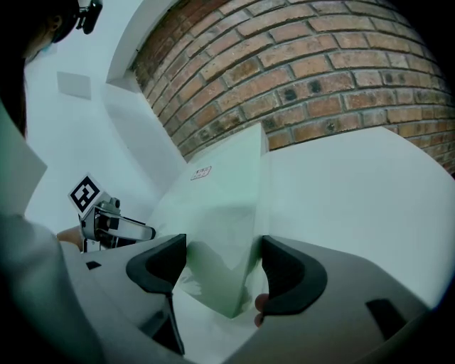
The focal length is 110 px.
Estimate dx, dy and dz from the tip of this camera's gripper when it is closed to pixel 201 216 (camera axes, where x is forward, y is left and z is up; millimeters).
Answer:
(12, 22, 12)

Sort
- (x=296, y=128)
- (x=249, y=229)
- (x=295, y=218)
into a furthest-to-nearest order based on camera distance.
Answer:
1. (x=296, y=128)
2. (x=295, y=218)
3. (x=249, y=229)

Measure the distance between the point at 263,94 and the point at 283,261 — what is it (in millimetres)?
361

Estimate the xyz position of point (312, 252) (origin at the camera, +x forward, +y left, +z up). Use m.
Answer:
(0.055, -0.060, -0.050)

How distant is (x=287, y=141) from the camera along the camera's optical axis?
30.3 centimetres

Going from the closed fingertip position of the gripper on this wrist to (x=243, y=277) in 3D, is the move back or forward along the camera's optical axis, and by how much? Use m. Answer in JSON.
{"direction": "back", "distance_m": 0.039}

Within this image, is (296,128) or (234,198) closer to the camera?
(234,198)

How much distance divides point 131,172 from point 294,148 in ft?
1.905

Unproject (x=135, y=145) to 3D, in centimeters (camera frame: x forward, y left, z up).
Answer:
(35.1, 37.4, 14.7)

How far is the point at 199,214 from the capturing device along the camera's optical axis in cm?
12.2

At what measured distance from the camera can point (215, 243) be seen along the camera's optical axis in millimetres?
96

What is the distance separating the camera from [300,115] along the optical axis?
0.243 m

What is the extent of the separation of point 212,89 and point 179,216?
1.226ft

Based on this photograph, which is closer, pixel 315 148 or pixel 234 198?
pixel 234 198

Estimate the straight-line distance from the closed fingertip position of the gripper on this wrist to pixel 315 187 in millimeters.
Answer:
203

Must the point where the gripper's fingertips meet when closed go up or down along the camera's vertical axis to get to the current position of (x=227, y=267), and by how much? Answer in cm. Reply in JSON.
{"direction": "down", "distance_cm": 2.1}

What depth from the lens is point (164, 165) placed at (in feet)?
1.454

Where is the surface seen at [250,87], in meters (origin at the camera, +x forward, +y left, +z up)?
(0.246, -0.068, 0.269)

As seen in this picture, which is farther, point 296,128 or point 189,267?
point 296,128

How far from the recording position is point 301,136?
274mm

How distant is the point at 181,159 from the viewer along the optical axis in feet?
1.661

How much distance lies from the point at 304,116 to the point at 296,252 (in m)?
0.340

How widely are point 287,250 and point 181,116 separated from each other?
496mm

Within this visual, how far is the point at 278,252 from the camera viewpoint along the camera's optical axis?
0.071m

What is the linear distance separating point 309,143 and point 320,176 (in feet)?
0.467

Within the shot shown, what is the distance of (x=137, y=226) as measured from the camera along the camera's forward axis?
12.7 centimetres

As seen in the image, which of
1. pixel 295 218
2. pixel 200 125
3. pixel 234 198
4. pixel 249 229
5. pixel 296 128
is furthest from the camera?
pixel 200 125
